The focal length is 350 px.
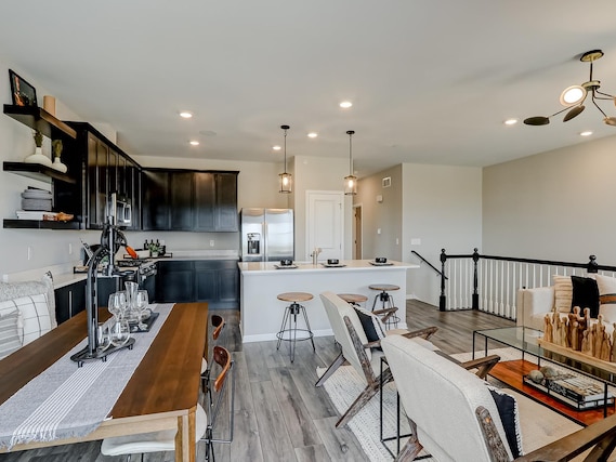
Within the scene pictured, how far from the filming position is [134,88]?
11.4ft

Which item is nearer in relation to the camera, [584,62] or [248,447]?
[248,447]

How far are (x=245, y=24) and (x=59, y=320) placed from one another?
3.11 m

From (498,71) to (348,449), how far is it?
10.8 feet

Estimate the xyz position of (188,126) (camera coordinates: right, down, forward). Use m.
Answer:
(-1.60, -1.41, 4.69)

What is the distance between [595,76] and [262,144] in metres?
4.21

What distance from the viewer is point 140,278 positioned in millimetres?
4305

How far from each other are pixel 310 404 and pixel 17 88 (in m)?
3.71

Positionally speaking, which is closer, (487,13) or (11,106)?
(487,13)

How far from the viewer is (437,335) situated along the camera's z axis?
183 inches

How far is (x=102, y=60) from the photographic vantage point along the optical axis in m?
2.95

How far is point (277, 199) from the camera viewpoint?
7254 millimetres

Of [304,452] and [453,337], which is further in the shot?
[453,337]

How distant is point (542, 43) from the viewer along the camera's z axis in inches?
103

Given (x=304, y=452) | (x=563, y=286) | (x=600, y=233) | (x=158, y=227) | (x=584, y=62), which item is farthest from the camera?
(x=158, y=227)

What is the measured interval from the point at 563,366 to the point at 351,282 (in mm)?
2722

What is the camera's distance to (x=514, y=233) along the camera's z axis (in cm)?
673

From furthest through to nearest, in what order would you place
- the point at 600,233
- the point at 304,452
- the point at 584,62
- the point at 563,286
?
1. the point at 600,233
2. the point at 563,286
3. the point at 584,62
4. the point at 304,452

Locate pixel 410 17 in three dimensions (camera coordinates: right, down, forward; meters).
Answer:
(0.69, -1.43, 2.33)

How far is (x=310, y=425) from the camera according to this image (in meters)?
2.49

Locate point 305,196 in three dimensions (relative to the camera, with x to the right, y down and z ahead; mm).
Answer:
(-39, -648, 6513)

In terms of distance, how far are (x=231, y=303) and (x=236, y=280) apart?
16.6 inches

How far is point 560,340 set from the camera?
272 cm
